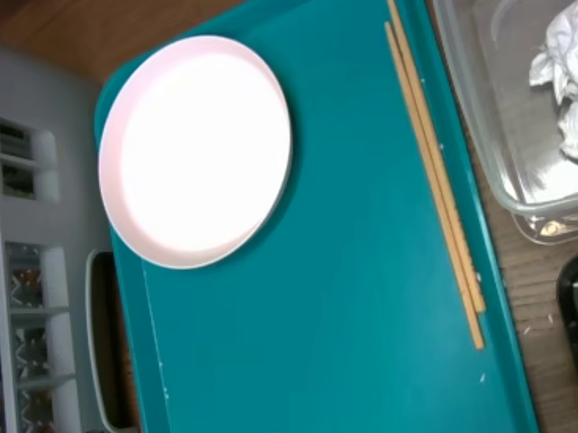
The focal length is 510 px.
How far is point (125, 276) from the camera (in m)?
0.434
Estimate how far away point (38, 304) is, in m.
0.389
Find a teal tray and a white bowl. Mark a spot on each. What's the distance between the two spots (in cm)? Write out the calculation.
Teal tray: at (300, 342), depth ≈ 38.5 cm
White bowl: at (196, 147), depth ≈ 42.3 cm
Gap across the image ≈ 18.1 cm
Depth gap = 42.3 - 38.5 = 3.8 cm
Distance = √(gap across the image² + depth gap²) = √(18.1² + 3.8²) = 18.5 cm
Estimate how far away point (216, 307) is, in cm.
41.2
